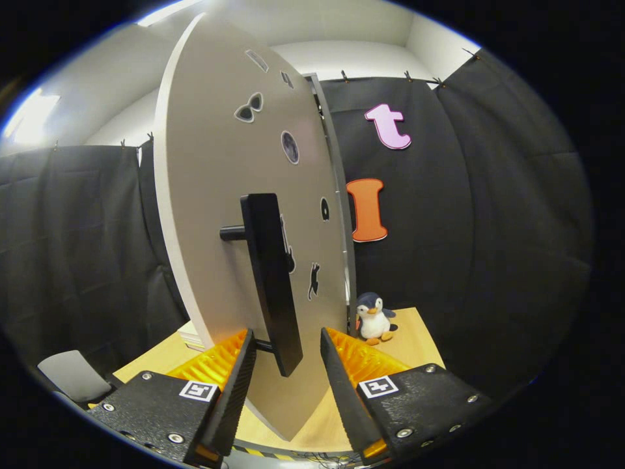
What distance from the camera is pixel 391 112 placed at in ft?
2.532

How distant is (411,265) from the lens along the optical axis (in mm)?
841

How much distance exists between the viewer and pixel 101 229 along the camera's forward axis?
0.750m

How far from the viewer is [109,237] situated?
31.17 inches

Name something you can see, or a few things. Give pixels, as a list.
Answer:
- door handle [269, 280]

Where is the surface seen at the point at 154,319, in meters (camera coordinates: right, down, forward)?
(-0.919, 0.580, 0.912)

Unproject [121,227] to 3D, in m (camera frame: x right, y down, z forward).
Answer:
(-1.093, -0.067, 0.868)

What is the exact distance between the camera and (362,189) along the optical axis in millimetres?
850

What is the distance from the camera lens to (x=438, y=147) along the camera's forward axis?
2.465ft

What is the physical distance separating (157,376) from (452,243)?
998mm

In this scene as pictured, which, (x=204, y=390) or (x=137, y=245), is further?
(x=137, y=245)

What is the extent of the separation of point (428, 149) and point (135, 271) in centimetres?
166.6

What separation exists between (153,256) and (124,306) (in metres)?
0.405

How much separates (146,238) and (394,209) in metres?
1.340

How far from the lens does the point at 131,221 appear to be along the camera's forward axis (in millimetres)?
929

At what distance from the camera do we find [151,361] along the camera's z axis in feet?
1.606

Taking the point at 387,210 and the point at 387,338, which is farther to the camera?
the point at 387,210

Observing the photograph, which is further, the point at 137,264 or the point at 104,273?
the point at 137,264
